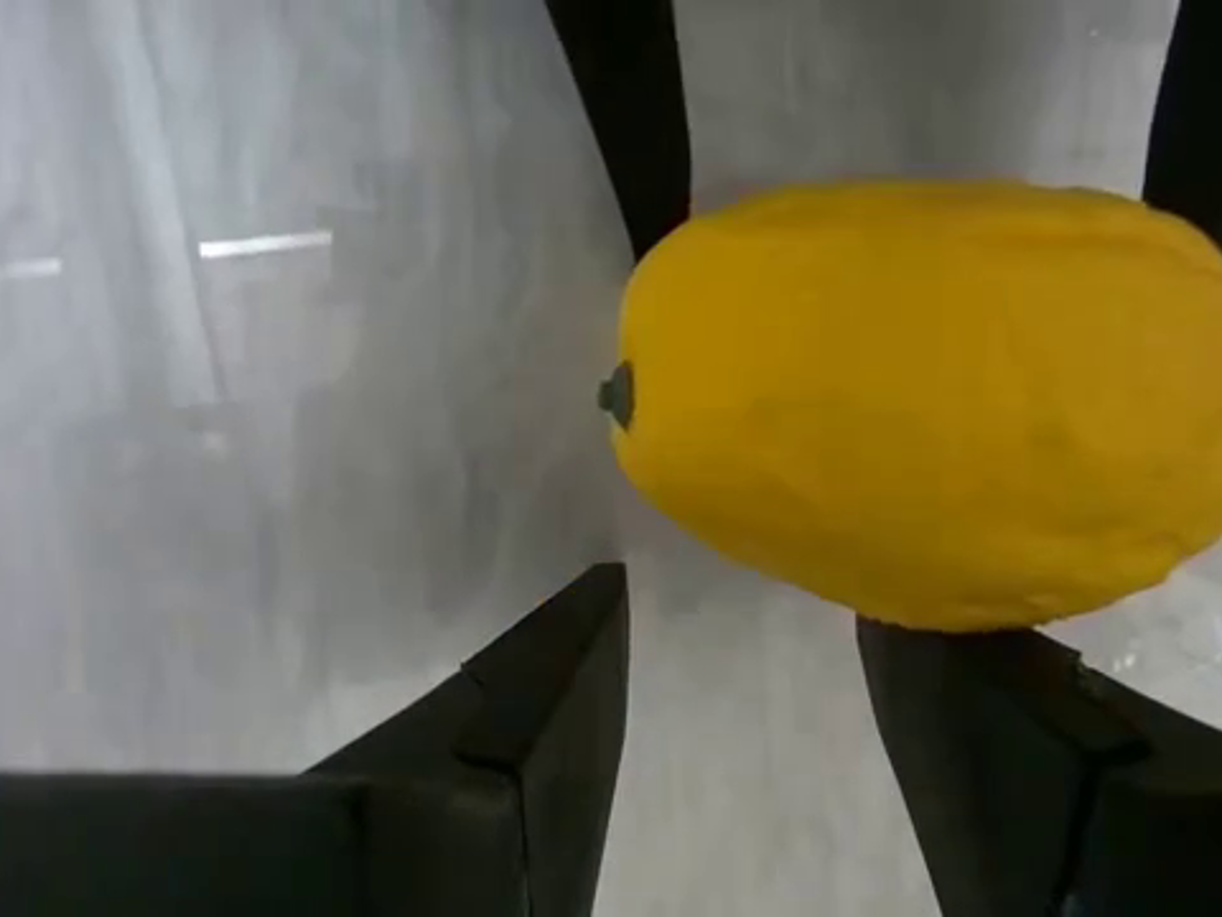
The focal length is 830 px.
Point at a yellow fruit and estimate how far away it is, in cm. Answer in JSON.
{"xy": [953, 370], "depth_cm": 6.7}
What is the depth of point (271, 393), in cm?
9.8
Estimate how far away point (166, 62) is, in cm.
8.9
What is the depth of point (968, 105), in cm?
11.2
